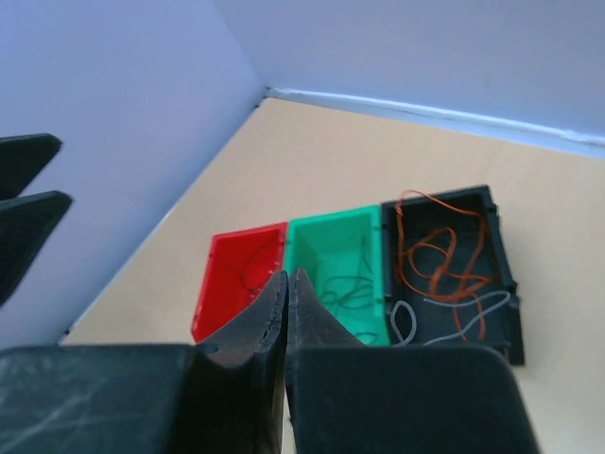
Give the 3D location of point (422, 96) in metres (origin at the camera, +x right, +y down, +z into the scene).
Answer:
(0.188, -0.212, 0.593)

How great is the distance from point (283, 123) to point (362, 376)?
29.33 inches

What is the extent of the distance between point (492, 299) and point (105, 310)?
627 mm

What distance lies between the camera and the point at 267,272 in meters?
0.544

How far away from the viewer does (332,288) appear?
49.2cm

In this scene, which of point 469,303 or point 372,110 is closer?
point 469,303

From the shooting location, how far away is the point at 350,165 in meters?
0.602

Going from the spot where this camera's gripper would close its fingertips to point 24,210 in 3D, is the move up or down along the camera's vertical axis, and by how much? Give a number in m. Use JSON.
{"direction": "up", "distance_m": 0.030}

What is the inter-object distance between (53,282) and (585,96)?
863mm

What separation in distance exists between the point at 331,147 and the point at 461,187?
23.8cm

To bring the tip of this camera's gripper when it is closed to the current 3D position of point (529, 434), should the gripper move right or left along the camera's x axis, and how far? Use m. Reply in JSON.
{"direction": "right", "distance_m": 0.023}

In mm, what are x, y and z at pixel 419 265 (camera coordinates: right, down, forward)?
(141, 44, 459)

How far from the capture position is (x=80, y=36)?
575 mm

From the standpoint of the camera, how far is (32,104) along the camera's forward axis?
56.5 cm

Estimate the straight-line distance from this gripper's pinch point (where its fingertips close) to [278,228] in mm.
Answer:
346

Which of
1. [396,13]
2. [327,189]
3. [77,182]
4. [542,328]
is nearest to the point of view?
[542,328]

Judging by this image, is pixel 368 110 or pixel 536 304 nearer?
pixel 536 304

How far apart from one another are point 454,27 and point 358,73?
203 mm

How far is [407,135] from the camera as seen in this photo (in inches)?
23.01

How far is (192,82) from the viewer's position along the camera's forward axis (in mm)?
726

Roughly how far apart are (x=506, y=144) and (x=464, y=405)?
0.556 meters

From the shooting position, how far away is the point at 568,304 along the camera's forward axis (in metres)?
0.375

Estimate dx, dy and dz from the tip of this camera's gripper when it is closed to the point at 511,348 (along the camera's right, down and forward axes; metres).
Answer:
(0.195, 0.089, 0.189)

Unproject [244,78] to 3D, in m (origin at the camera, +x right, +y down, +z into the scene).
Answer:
(-0.129, -0.325, 0.803)

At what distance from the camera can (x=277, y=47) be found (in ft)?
2.339

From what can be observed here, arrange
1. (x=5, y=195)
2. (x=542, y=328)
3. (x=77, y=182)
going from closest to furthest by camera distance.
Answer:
(x=5, y=195)
(x=542, y=328)
(x=77, y=182)
